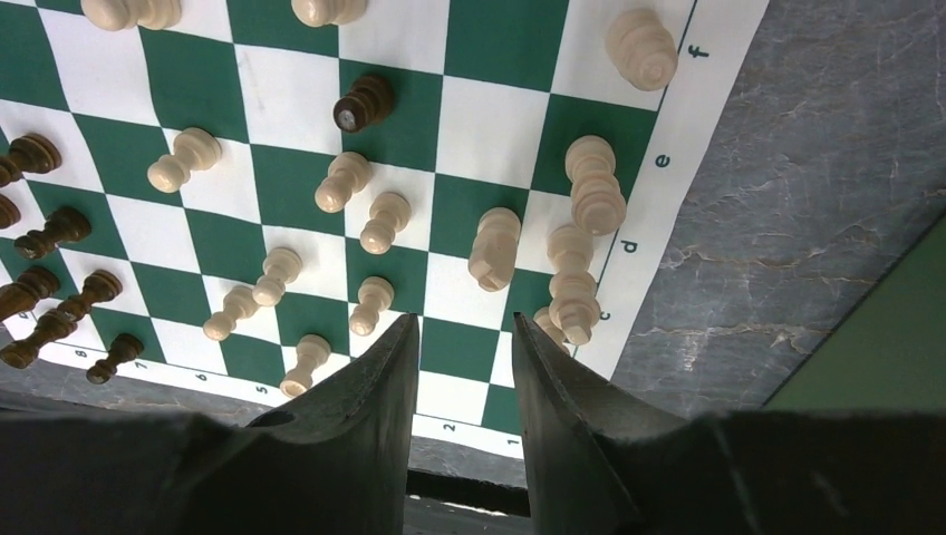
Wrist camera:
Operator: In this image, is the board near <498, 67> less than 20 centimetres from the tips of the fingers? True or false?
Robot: true
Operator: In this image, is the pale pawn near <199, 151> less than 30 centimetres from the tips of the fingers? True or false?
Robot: true
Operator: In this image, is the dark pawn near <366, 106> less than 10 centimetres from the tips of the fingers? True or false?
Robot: true
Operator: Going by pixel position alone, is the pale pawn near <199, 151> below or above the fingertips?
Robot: above
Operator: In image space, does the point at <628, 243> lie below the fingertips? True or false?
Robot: false
